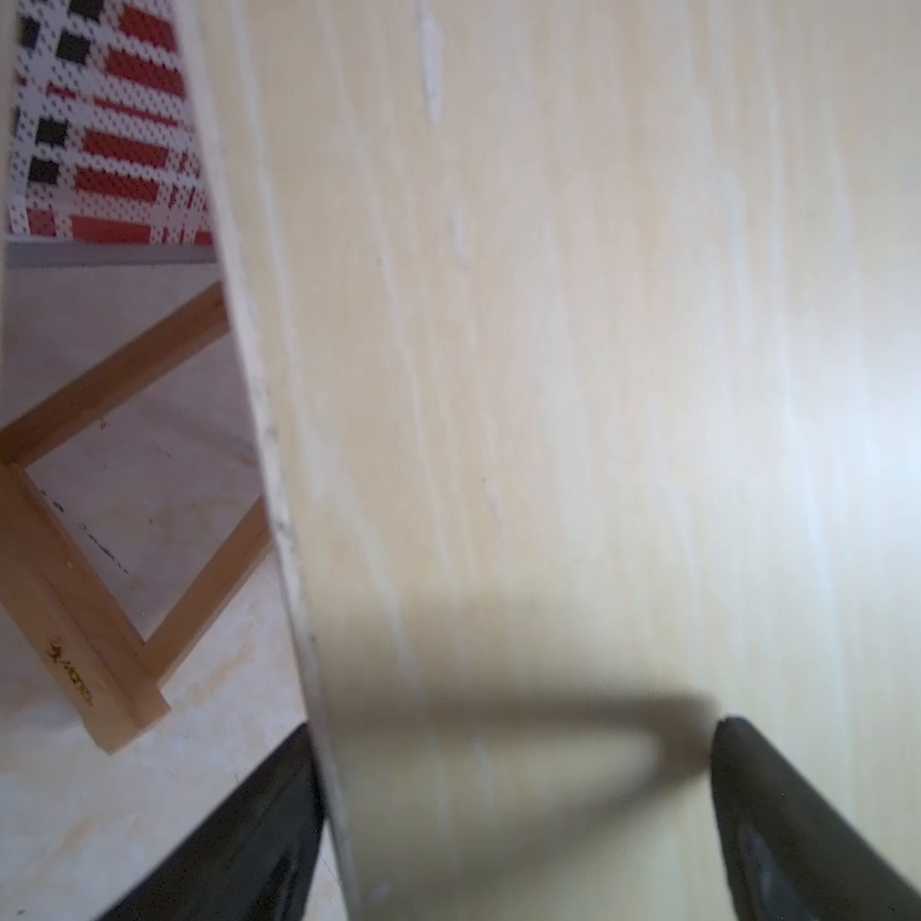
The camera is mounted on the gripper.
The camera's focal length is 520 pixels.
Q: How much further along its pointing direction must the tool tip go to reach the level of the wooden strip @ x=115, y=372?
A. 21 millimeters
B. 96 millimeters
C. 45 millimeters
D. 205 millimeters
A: D
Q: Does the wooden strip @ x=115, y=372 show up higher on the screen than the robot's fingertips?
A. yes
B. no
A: A
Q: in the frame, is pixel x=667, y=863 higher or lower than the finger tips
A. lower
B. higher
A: A
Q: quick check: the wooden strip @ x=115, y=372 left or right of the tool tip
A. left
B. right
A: A
